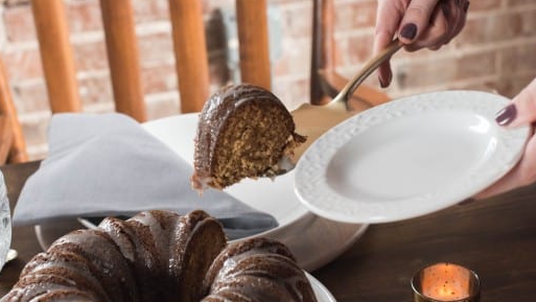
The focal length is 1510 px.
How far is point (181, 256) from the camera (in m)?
1.214
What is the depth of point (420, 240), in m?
1.480
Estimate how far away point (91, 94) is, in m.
2.548
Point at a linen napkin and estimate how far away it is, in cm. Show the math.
Position in the image: (121, 177)
Edge pixels: (42, 162), (276, 221)
Size in pixels = √((276 − 42)² + (221 − 162)²) = 241 px
Actual size ≈ 24.2 cm
Distance = focal length × actual size ÷ size in pixels = 1510 × 24.2 ÷ 241 = 151.6 cm
